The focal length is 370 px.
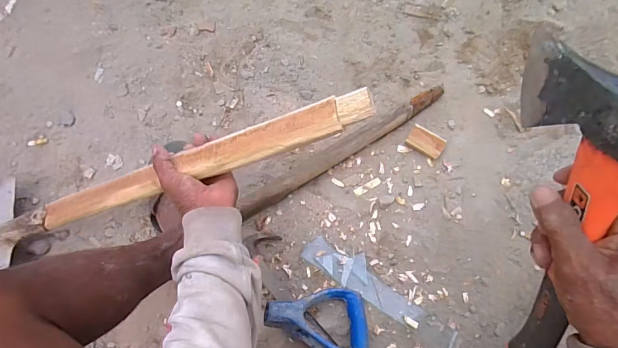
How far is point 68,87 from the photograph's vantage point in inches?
31.31

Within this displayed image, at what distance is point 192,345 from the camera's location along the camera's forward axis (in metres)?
0.348

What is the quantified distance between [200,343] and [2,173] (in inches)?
26.96

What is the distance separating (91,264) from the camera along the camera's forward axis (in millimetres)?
426

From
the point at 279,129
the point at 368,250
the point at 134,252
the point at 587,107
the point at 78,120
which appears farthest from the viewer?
the point at 78,120

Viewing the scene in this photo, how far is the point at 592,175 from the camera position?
0.854ft

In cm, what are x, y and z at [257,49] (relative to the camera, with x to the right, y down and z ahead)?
(-11.9, -28.6, 85.0)

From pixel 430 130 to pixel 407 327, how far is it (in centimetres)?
40.6

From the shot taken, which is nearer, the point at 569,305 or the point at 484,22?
the point at 569,305

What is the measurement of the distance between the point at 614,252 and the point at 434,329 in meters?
0.483

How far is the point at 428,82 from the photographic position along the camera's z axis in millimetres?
847

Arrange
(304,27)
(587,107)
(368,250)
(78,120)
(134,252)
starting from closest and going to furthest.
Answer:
(587,107) < (134,252) < (368,250) < (78,120) < (304,27)

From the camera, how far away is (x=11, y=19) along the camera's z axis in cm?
84.5

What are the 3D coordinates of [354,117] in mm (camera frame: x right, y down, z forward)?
(52, -65, 424)

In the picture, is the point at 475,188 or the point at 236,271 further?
the point at 475,188

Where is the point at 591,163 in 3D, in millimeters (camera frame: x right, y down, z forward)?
(198, -7, 259)

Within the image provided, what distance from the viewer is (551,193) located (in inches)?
11.28

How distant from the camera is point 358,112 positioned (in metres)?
0.422

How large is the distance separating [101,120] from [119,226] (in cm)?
23.9

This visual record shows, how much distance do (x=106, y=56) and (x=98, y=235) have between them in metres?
0.402

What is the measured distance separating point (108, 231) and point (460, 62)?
842mm

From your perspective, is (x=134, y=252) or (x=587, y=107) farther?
(x=134, y=252)

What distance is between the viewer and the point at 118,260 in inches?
18.52
